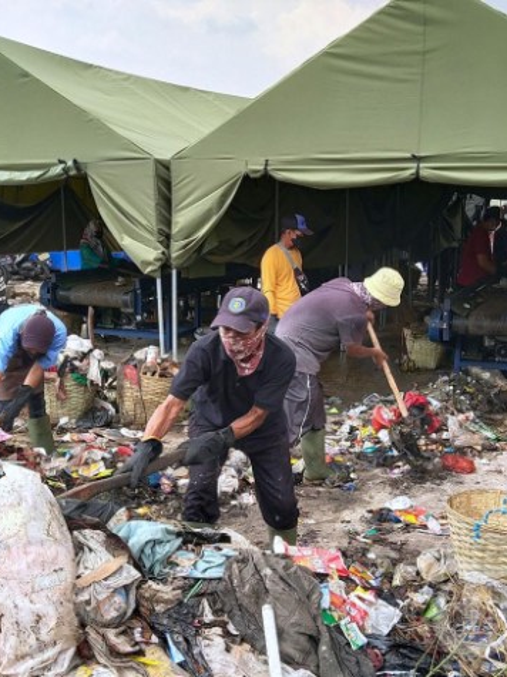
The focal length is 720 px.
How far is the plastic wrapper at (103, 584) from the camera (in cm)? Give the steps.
Edges: (105, 532), (106, 628)
Physical size ~ 37.6 cm
Size in pixels = sqrt((106 - 105)**2 + (628 - 532)**2) = 96 px
Distance = focal length * physical size / size in pixels = 720 * 37.6 / 96 = 282.0 cm
